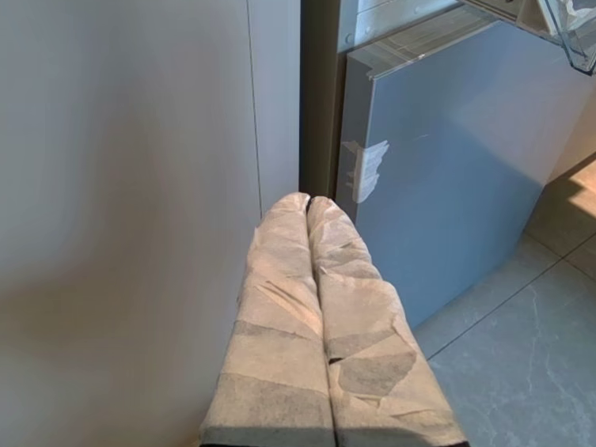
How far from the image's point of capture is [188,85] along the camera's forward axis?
530 mm

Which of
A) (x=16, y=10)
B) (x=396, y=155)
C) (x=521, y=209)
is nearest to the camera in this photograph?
(x=16, y=10)

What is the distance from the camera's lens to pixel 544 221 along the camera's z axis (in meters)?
1.501

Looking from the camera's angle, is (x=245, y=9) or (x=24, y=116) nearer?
(x=24, y=116)

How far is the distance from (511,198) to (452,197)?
257mm

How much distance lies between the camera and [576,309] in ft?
4.314

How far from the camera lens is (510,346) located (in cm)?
124.1

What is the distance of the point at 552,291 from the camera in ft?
4.422

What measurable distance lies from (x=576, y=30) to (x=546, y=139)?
58.4 cm

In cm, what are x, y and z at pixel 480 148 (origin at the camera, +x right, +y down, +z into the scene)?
(28.6, -11.9, 85.8)

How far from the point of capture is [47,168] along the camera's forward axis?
47.8 centimetres

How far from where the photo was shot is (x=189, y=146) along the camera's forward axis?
0.579 metres

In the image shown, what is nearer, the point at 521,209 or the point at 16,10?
the point at 16,10

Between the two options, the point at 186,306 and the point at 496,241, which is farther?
the point at 496,241

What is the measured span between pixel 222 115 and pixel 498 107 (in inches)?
17.72

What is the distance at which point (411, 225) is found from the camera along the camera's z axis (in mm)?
869

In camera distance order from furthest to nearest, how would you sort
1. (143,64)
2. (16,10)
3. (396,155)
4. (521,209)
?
(521,209) → (396,155) → (143,64) → (16,10)

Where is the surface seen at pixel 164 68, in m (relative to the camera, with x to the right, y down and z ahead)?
(-0.131, -0.150, 0.499)

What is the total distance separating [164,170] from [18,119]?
0.170m

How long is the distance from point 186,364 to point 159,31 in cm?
56.3

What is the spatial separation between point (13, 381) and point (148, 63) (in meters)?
0.426

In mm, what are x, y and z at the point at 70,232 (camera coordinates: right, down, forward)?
(-244, 10, 539)

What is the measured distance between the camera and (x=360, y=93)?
616 mm
